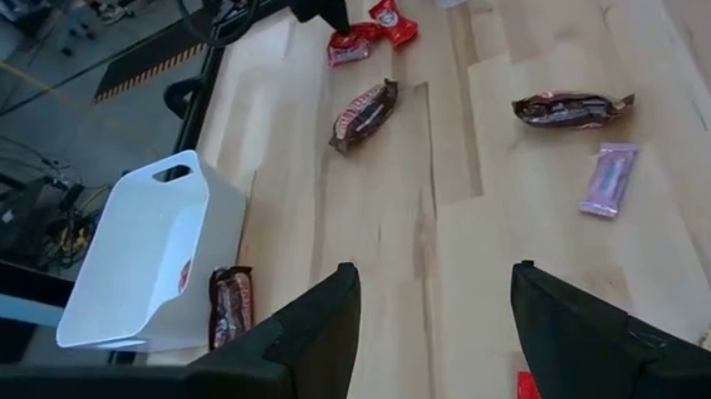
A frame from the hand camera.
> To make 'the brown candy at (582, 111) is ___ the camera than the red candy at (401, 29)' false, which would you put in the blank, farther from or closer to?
farther from
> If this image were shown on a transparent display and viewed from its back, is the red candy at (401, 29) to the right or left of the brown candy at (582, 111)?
right
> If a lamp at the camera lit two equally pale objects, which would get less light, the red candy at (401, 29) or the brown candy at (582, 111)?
the red candy
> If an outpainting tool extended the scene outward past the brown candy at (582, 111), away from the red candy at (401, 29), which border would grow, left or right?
right
